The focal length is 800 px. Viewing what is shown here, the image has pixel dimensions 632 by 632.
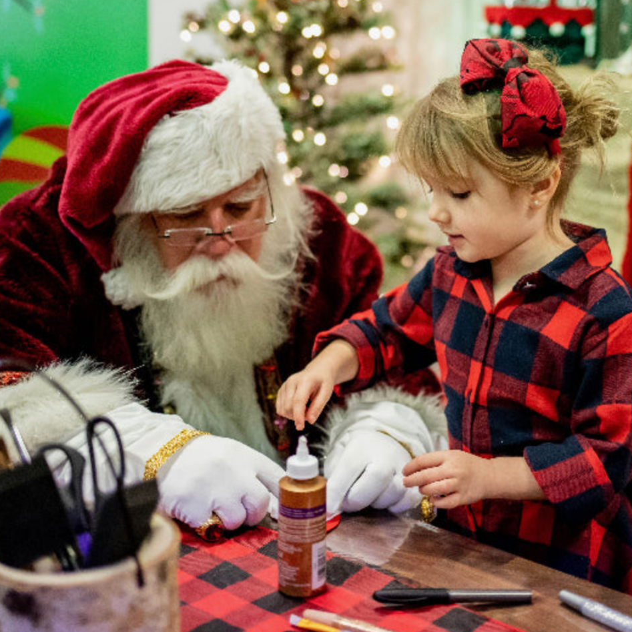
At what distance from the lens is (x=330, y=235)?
1.82m

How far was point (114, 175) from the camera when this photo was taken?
1451 millimetres

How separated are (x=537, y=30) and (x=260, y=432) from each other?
136 cm

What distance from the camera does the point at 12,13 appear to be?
3.42m

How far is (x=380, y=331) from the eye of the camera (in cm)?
141

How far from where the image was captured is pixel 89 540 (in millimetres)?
636

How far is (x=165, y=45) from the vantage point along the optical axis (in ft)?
12.5

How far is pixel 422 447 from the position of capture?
4.47 feet

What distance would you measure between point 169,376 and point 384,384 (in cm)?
45

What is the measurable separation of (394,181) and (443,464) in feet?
10.3

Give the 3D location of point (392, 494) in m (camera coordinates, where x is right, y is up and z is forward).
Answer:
(0.11, -0.25, 1.14)

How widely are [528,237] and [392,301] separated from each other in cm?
34

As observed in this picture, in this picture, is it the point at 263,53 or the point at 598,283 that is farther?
the point at 263,53

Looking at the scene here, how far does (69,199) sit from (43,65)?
2379mm

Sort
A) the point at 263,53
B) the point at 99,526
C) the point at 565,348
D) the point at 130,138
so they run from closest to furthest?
the point at 99,526 < the point at 565,348 < the point at 130,138 < the point at 263,53

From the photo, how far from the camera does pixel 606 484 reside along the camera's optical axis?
1.01 metres

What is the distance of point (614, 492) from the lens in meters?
1.03

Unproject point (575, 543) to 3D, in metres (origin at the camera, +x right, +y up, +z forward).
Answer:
(0.37, -0.33, 1.16)

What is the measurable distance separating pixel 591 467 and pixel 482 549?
172 millimetres

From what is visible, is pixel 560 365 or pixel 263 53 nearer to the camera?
pixel 560 365

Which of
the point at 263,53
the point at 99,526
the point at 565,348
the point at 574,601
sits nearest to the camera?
the point at 99,526

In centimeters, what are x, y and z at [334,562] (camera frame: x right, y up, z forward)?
(2, -30, 97)

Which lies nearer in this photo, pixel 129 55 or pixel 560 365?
pixel 560 365
